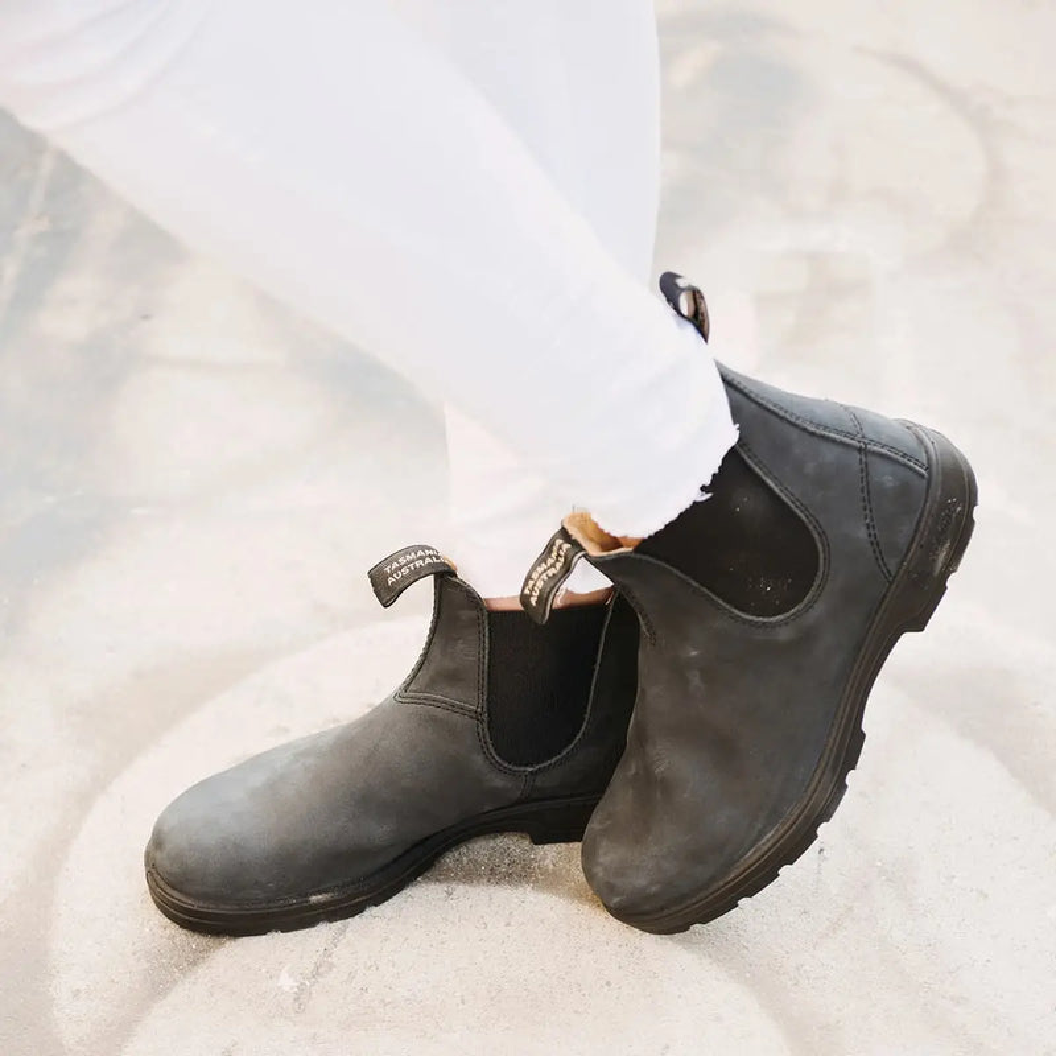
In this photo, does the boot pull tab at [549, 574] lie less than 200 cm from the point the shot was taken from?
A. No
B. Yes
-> B
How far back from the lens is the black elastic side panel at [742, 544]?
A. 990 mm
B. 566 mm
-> A
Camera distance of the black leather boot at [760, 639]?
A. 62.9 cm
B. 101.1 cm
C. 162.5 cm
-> B
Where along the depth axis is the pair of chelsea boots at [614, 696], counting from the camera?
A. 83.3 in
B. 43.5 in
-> B
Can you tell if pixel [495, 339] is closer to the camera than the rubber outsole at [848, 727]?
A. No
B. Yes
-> B
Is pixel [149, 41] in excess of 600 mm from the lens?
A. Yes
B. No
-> A
